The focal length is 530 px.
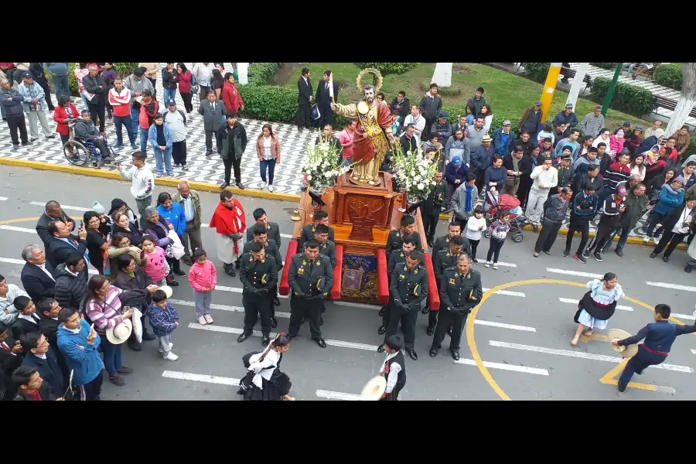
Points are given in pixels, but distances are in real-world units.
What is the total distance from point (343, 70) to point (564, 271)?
1308 centimetres

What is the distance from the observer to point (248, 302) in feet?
24.7

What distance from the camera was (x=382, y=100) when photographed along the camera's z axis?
8.88m

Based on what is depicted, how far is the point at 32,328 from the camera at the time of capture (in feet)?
20.0

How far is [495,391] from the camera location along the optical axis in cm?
744

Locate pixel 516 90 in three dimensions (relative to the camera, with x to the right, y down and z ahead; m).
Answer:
(6.61, -5.52, 20.61)

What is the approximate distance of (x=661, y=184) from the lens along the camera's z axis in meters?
12.0

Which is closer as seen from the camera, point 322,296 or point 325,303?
point 322,296

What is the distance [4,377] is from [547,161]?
975 centimetres

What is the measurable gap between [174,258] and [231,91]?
625cm

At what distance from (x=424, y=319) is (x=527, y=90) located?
49.4ft

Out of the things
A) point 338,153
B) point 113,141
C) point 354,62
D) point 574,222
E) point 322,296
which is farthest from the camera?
point 113,141

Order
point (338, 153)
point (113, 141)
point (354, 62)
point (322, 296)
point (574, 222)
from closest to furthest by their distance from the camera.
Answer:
1. point (354, 62)
2. point (322, 296)
3. point (338, 153)
4. point (574, 222)
5. point (113, 141)

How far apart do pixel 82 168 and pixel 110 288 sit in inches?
257

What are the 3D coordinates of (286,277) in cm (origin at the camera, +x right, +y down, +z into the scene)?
(-93, 69, 798)

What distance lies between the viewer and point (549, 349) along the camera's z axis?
8.35 metres

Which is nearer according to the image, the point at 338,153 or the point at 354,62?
the point at 354,62

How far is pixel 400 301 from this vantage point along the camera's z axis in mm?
7445

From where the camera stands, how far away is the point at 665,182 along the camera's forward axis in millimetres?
11281

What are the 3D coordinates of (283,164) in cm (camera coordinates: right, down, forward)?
(-163, -170, 1327)

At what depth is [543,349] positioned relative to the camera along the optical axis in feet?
27.3

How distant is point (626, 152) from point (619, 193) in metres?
1.77
